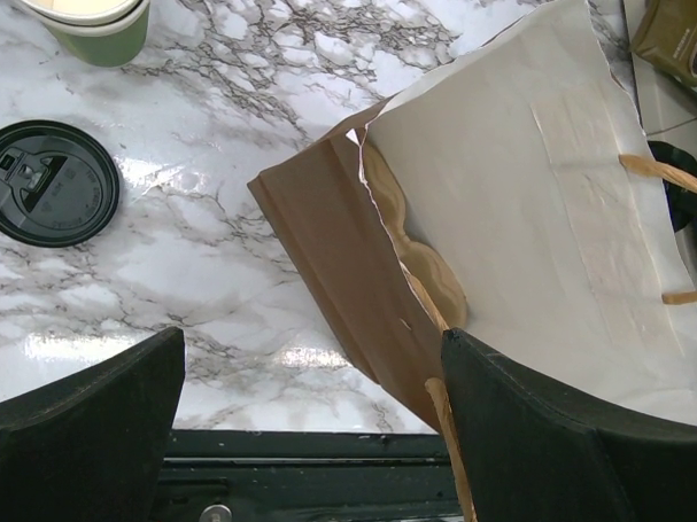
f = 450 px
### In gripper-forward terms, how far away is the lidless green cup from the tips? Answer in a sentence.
Depth-wise, along the approach, the lidless green cup lies in front of the fingers by 8.8 inches.

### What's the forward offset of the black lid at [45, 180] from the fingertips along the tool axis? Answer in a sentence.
Along the gripper's pointing direction, the black lid at [45, 180] lies ahead of the fingertips by 7.5 inches.

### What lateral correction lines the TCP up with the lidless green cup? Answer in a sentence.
Centering the tool tip on the lidless green cup calls for a sideways translation of 5.5 inches left.

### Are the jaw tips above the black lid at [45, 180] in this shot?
No.

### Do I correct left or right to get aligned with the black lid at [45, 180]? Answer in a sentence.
With respect to the fingers, the black lid at [45, 180] is located on the left.

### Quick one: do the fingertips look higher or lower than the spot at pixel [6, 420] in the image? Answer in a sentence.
In the image, the fingertips appear higher than the spot at pixel [6, 420].

